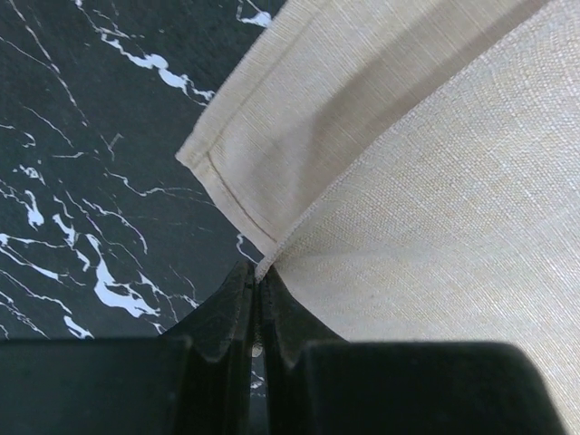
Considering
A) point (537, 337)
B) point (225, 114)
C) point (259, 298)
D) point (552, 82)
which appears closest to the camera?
point (259, 298)

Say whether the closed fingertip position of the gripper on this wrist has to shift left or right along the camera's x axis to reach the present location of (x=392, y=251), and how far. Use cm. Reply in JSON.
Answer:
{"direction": "right", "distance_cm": 5.5}

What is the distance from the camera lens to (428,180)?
5.77 inches

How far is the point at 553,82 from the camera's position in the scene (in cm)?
12.6

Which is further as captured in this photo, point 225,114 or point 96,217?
point 96,217

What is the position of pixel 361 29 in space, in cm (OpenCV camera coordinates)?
(2.3, -6.1, 12.9)

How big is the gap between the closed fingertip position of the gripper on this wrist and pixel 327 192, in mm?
39

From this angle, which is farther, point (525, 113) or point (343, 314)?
point (343, 314)

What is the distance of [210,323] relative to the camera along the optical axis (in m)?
0.09

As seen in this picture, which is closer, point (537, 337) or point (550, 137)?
point (550, 137)

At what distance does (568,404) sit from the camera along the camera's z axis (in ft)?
0.63

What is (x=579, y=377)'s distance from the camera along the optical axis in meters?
0.18

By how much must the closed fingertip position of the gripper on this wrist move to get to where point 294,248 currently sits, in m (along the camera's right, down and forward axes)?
(0.014, -0.006, 0.014)

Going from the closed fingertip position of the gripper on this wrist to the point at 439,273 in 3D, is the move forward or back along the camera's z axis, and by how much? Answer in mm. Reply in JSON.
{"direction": "forward", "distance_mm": 18}

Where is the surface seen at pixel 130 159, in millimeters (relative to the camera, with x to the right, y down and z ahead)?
(-71, -26, 169)

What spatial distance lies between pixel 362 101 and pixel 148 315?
163 mm

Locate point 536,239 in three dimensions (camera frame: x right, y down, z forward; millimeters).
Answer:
(94, 9, 155)

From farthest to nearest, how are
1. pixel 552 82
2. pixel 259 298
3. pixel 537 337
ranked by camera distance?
pixel 537 337, pixel 552 82, pixel 259 298

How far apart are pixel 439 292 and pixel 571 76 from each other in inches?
3.60

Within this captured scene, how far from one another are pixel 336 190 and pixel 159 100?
0.258 ft

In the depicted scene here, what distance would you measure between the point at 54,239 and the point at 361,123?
0.554ft

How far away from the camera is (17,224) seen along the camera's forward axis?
7.94 inches

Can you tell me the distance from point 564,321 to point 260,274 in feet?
0.44

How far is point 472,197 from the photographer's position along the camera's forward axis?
0.15 m

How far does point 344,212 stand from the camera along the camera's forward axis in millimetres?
155

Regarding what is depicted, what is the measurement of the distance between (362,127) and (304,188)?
33 mm

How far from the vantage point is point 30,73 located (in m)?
0.16
